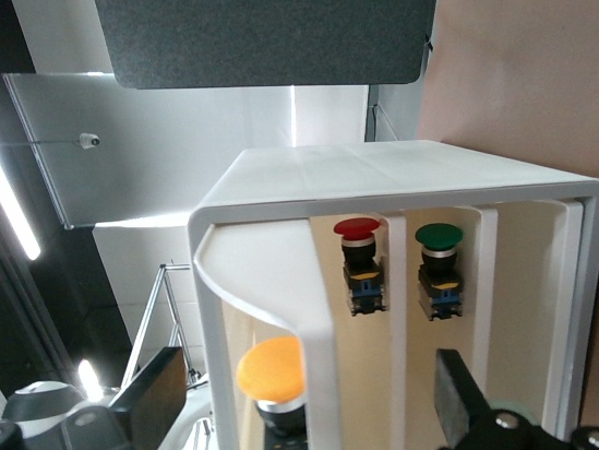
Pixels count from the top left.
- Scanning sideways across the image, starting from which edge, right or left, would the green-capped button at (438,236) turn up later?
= left
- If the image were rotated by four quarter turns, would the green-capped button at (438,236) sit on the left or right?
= right
